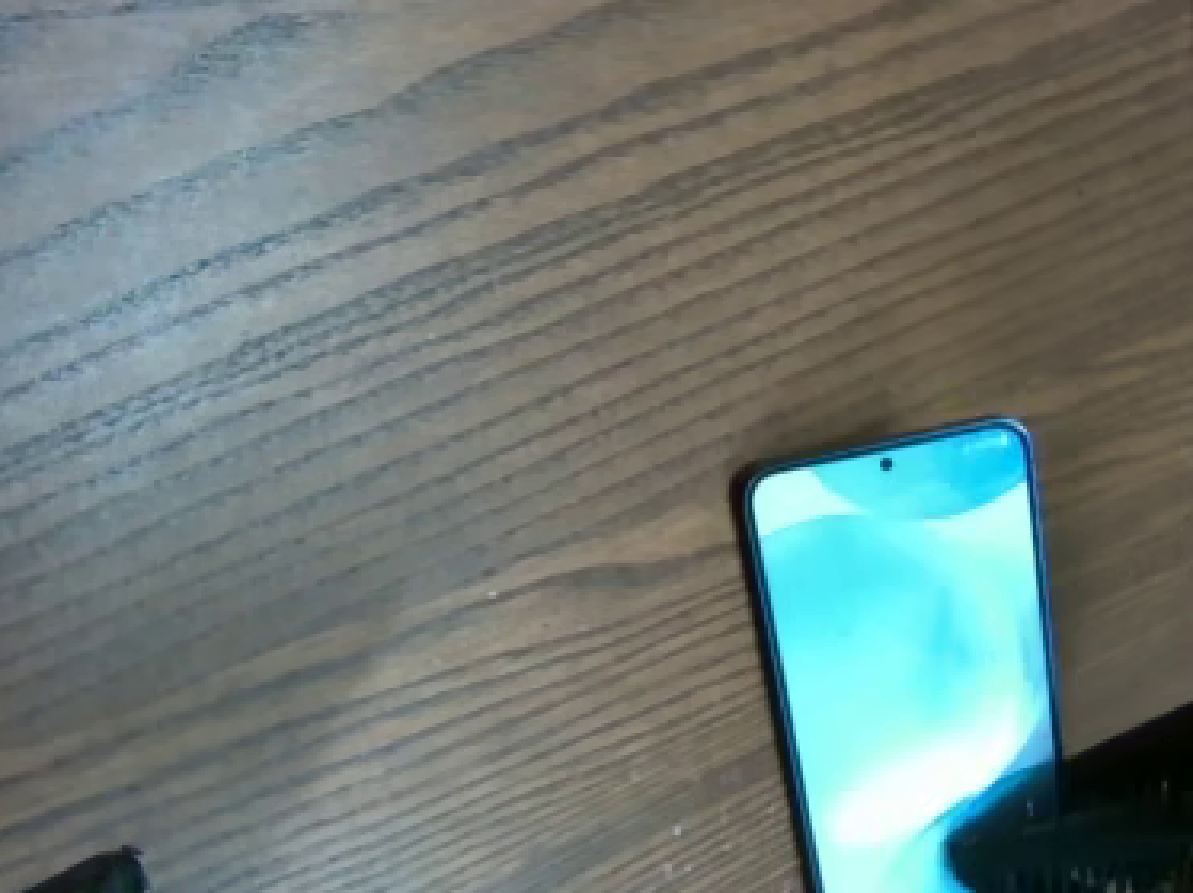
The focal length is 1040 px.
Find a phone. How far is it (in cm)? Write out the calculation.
Location: (884, 526)
Opposite edges: (777, 720), (1054, 668)
Apparent span = sqrt((1054 - 777)**2 + (720 - 668)**2) = 282 px
Physical span ~ 8.1 cm
Depth = focal length * physical span / apparent span = 1040 * 8.1 / 282 = 29.9 cm
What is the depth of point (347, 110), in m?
0.206
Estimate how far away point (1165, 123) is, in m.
0.361
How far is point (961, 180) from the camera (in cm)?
30.6
